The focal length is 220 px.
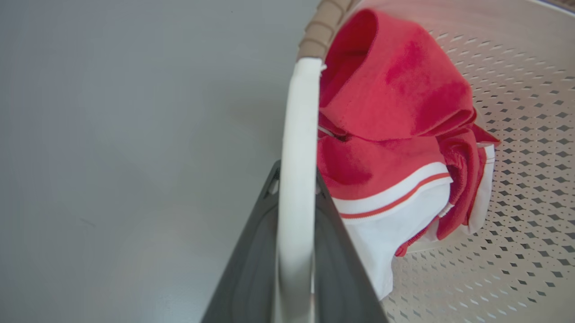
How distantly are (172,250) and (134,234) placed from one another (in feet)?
0.137

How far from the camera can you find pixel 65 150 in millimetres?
211

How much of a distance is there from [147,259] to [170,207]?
5.9 cm

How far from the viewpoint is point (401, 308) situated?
18.1cm

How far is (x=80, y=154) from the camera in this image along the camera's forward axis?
0.706 ft

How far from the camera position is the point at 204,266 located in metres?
0.246

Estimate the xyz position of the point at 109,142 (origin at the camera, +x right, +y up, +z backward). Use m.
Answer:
(-0.185, 0.012, -0.224)

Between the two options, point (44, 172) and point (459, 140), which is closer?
point (459, 140)

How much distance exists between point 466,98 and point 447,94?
0.014 m

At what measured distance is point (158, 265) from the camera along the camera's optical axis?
23.3 centimetres

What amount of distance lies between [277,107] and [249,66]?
61mm

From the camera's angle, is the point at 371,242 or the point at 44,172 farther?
the point at 44,172

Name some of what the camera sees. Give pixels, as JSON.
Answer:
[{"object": "white loop handle", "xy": [298, 147]}]

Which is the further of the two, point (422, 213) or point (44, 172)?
point (44, 172)

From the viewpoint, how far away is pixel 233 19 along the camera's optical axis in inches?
10.61

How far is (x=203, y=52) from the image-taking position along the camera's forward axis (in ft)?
0.842

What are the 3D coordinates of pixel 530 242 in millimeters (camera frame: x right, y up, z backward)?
(222, -80, -187)

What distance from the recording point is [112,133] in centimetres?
22.5
